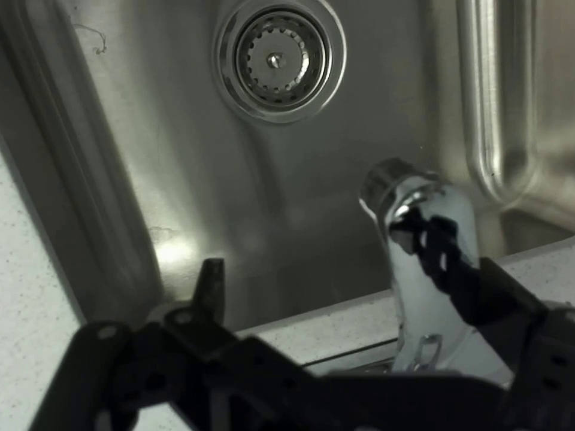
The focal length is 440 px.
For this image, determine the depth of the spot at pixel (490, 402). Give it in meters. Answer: The depth is 0.090m.
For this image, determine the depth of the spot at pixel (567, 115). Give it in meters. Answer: The depth is 0.378m.
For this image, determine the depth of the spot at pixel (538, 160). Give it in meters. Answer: The depth is 0.424m.
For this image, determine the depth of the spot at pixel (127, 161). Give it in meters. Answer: The depth is 0.391m.
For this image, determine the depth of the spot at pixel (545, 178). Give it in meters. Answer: The depth is 0.412m.
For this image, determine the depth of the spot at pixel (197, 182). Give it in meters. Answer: The depth is 0.419m.
